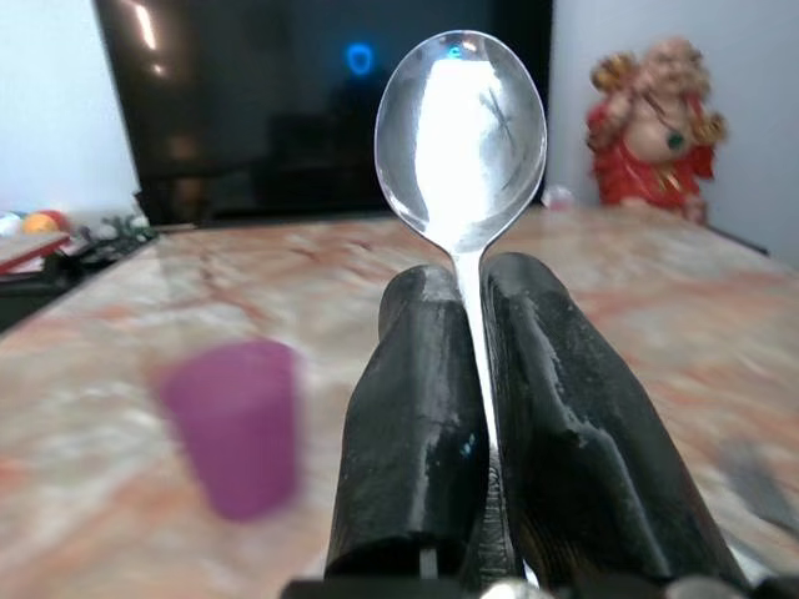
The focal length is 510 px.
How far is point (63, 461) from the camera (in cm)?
34.4
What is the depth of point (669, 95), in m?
1.21
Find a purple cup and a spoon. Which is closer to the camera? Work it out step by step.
Purple cup: at (240, 471), depth ≈ 26.1 cm
Spoon: at (462, 125), depth ≈ 11.4 cm
Comparison: 11.4 < 26.1
Closer to the camera: spoon
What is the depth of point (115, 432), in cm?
37.1
